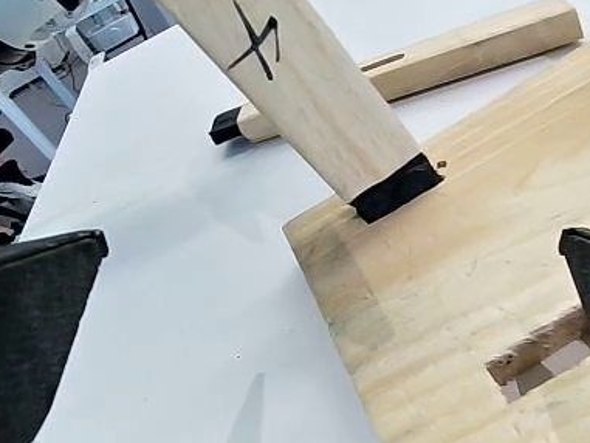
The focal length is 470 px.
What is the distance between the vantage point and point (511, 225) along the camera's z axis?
159 millimetres

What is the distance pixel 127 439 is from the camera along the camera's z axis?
0.651 ft

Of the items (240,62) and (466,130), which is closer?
(240,62)

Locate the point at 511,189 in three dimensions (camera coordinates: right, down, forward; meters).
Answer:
(0.081, -0.012, 0.171)

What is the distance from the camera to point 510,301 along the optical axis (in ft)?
0.454

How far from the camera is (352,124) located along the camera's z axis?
0.593 ft

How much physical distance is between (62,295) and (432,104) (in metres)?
0.239

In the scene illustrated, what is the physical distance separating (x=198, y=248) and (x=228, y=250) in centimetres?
2.4

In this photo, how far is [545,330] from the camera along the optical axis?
12.8cm

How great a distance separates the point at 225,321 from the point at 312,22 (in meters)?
0.135

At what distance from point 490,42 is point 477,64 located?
0.52 inches

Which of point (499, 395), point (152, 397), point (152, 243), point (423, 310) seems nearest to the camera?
point (499, 395)

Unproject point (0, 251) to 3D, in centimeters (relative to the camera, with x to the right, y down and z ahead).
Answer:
(-4.7, 0.5, 7.8)

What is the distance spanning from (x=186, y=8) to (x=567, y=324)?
0.490 feet

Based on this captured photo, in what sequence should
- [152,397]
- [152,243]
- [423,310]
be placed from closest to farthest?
[423,310] → [152,397] → [152,243]

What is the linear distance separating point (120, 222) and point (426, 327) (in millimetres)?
255

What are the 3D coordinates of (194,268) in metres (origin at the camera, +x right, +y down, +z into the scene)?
(-0.055, 0.026, 0.261)

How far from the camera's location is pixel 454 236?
16.8cm

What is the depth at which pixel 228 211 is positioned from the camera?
28.7cm

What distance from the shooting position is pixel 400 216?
0.621 feet

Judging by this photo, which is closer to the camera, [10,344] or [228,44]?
[10,344]

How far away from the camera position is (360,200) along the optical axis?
19.5 cm

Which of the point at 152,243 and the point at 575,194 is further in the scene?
the point at 152,243
